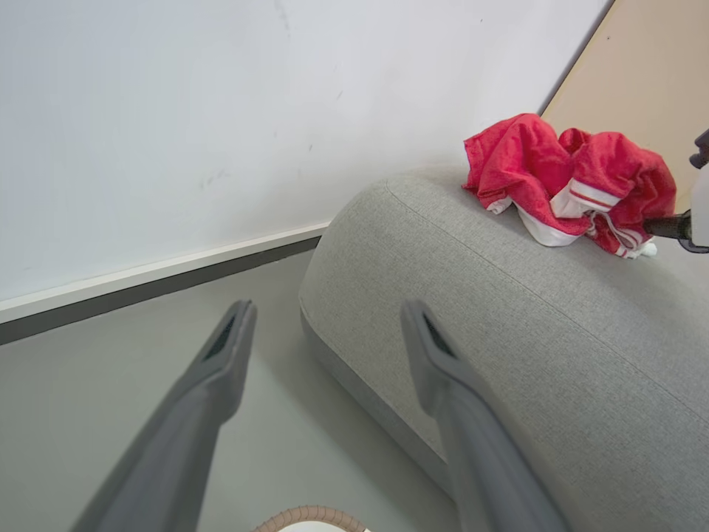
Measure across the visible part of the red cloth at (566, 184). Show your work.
True size ~ 20.7 cm
Edges: (469, 164), (673, 208)
Size in pixels = sqrt((673 - 469)**2 + (208 - 164)**2) = 209 px
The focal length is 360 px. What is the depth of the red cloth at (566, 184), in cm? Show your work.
Depth = focal length * true size / size in pixels = 360 * 20.7 / 209 = 35.7 cm
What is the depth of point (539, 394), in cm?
33.7
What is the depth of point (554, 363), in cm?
33.1
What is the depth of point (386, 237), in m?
0.41
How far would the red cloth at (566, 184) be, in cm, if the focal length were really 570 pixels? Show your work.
Depth = focal length * true size / size in pixels = 570 * 20.7 / 209 = 56.5 cm
